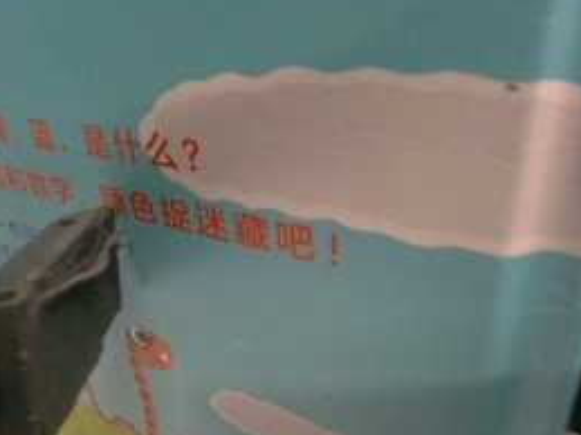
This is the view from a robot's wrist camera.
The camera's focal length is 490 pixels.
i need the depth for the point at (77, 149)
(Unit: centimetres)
9.1 centimetres
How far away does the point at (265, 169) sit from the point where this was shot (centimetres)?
7.5 centimetres
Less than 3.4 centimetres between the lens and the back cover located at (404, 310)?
no
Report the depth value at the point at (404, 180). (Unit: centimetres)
6.7 centimetres
